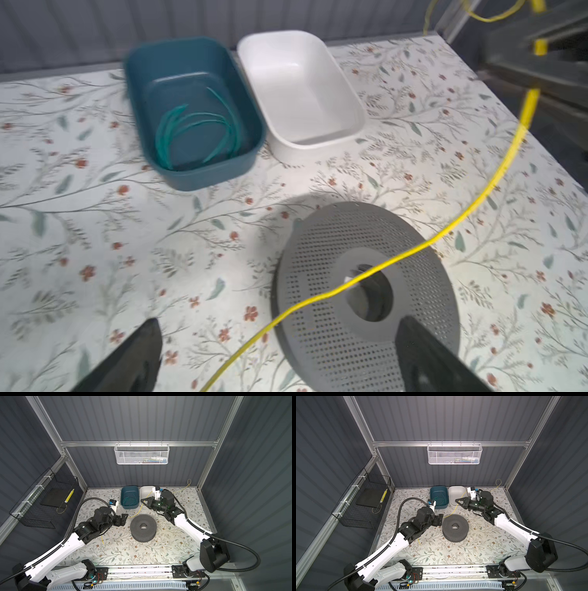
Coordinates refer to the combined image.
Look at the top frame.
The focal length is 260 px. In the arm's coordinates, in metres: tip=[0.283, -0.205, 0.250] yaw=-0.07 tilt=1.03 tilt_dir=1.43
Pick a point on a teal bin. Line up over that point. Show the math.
Teal bin: at (217, 177)
Spot straight below the gripper: (249, 351)
Error right in the image ~ -0.055 m
Error up in the image ~ 0.189 m
Image right, in the arm's axes = (cos(yaw), sin(yaw)) = (cos(-0.07), sin(-0.07)) = (0.998, -0.070)
Image up, in the arm's axes = (-sin(yaw), cos(yaw)) = (0.070, 0.998)
Move = error right * image right + error up * image up = -0.055 * (0.998, -0.070) + 0.189 * (0.070, 0.998) = (-0.042, 0.192) m
New position = tip + move = (0.283, -0.205) + (-0.042, 0.192) = (0.241, -0.013) m
Distance to move = sqrt((-0.042)**2 + 0.192**2) = 0.197 m
Lined up before the move (within 0.02 m)? 0.197 >= 0.02, so no
